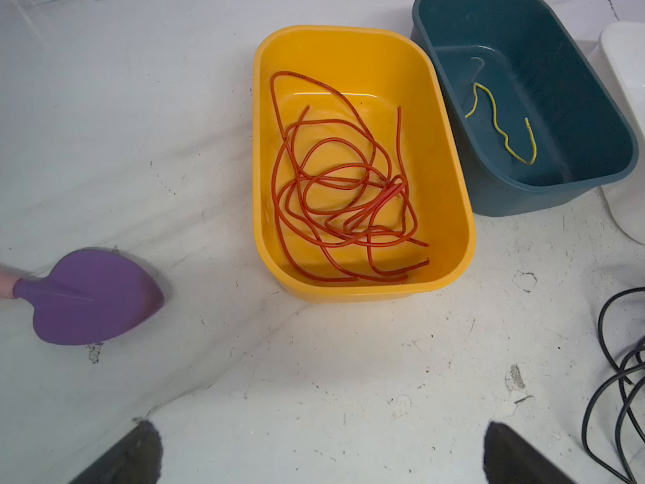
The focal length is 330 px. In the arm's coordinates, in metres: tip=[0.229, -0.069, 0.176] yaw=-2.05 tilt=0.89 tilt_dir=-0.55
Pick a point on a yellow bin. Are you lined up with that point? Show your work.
Yellow bin: pixel (374, 64)
Where the gripper would land if lowered straight down: (303, 427)
Offset right in the image ≈ 0.064 m
Offset up in the image ≈ 0.312 m
Image right, in the arm's axes = (cos(yaw), sin(yaw)) = (cos(-2.05), sin(-2.05)) = (-0.461, -0.887)
Image up, in the arm's axes = (-sin(yaw), cos(yaw)) = (0.887, -0.461)
Move = offset right * image right + offset up * image up = 0.064 * (-0.461, -0.887) + 0.312 * (0.887, -0.461) = (0.247, -0.201) m
New position = tip + move = (0.229, -0.069) + (0.247, -0.201) = (0.476, -0.270) m
Length of the move = sqrt(0.247^2 + (-0.201)^2) = 0.318 m
Lined up (within 0.02 m)? 0.318 >= 0.02, so no
